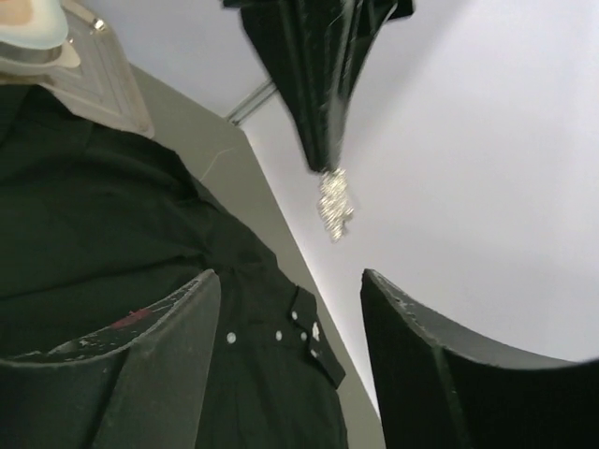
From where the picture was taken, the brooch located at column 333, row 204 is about 7.5 in away.
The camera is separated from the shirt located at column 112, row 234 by 14.4 in.
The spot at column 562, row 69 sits 23.7 in from the camera.
